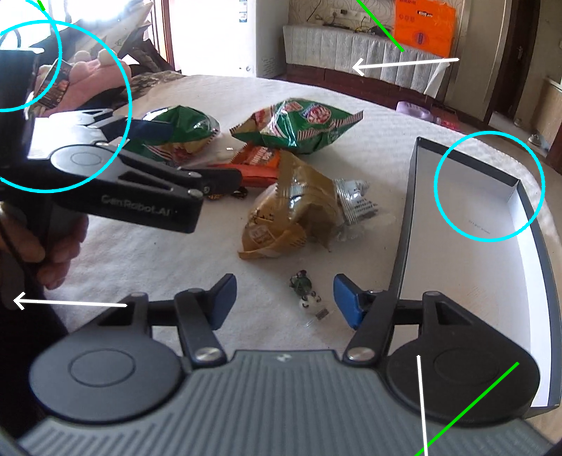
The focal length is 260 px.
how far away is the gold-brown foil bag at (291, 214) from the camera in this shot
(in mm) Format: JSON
{"value_mm": 176}
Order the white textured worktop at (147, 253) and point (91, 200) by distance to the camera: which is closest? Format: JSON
{"value": "point (91, 200)"}
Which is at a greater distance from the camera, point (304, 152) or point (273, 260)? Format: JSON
{"value": "point (304, 152)"}
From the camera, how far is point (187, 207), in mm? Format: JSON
{"value_mm": 119}
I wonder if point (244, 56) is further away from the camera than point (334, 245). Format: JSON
{"value": true}
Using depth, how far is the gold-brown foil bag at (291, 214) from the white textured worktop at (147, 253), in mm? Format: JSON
{"value_mm": 141}
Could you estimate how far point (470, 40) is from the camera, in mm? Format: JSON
{"value_mm": 1277}
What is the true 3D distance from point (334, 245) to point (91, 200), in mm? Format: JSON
{"value_mm": 191}
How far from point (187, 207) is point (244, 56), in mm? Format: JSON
{"value_mm": 2047}
